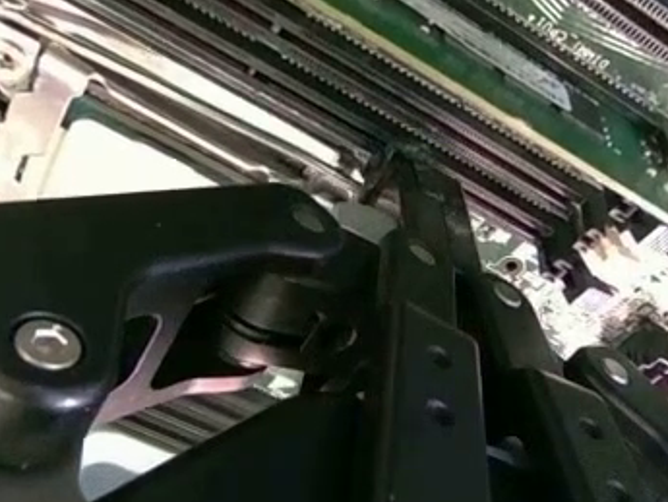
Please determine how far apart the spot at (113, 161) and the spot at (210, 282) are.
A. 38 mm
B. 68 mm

B

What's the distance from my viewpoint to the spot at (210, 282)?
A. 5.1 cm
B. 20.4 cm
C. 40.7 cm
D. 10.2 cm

D

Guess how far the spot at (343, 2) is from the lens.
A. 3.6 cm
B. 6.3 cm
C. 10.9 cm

C

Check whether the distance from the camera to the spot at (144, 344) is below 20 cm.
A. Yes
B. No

A

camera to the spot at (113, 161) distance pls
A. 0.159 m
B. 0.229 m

A

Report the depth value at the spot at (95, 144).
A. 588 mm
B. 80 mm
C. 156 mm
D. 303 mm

C

